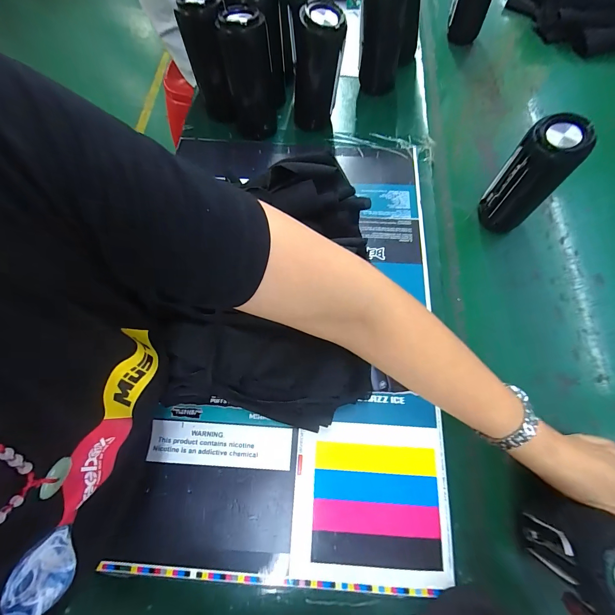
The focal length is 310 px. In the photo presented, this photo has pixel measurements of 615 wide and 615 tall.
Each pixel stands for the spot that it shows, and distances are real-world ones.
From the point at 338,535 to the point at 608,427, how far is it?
1.043 ft

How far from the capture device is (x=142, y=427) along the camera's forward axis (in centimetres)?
34.2

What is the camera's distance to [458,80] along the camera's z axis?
0.557 m

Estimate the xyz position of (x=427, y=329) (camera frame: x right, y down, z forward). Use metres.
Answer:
(0.095, 0.017, 0.248)

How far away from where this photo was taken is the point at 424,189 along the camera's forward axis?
0.458 meters

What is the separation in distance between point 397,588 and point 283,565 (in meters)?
0.108

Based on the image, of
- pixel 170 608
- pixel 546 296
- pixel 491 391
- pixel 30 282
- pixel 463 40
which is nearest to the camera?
pixel 30 282

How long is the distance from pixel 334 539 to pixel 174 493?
0.167 m

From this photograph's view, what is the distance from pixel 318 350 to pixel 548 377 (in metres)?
0.291

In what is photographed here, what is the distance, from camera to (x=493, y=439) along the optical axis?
285 millimetres

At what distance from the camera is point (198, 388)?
0.970 feet

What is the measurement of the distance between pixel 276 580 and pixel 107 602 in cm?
15.5

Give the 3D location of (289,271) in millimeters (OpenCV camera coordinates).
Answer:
(-12, -24, 205)

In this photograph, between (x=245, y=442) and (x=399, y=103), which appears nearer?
(x=245, y=442)

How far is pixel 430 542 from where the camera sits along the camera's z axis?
307 millimetres

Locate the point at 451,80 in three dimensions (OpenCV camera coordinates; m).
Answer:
(0.254, -0.400, 0.554)

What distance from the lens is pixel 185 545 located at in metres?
0.305

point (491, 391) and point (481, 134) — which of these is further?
point (481, 134)

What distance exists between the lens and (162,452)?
334mm

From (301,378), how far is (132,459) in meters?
0.202

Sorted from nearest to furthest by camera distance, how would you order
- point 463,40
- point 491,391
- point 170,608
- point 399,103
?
point 491,391 → point 170,608 → point 399,103 → point 463,40

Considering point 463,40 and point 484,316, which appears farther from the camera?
point 463,40

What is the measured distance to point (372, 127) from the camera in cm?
49.0
